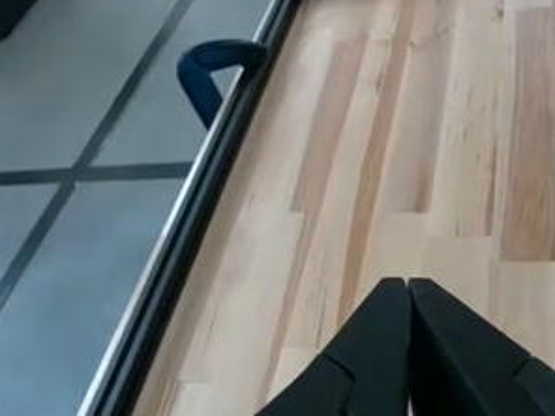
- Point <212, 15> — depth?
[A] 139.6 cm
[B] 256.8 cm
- [B]
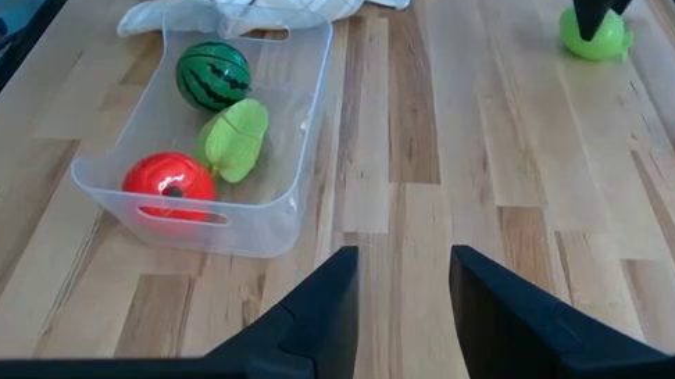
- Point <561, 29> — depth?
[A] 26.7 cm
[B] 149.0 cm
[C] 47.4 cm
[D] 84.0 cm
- [C]
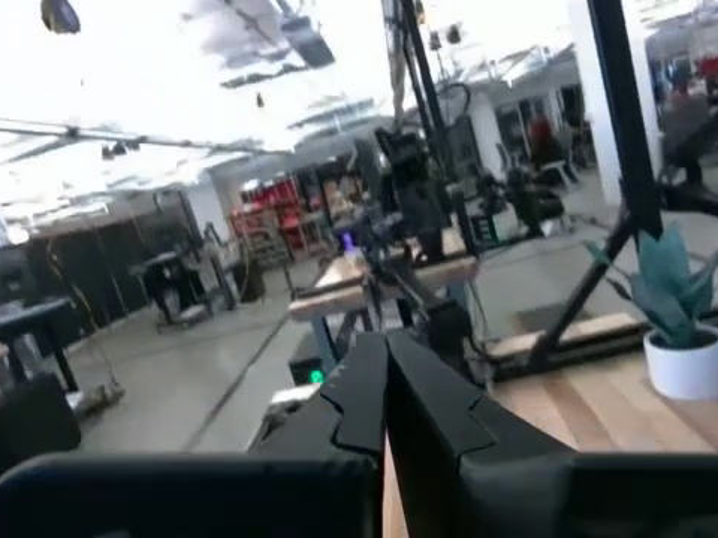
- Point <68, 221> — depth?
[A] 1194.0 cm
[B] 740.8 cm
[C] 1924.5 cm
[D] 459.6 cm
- [D]
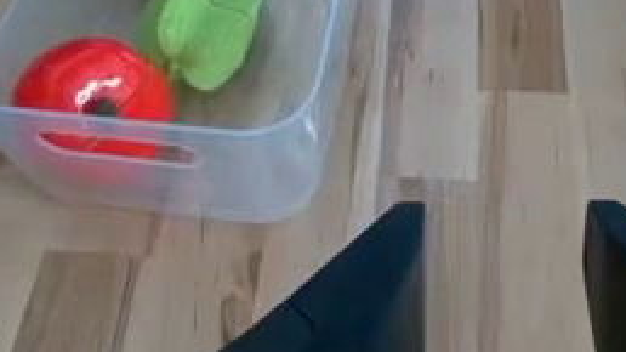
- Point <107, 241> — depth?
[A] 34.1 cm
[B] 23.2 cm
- [A]
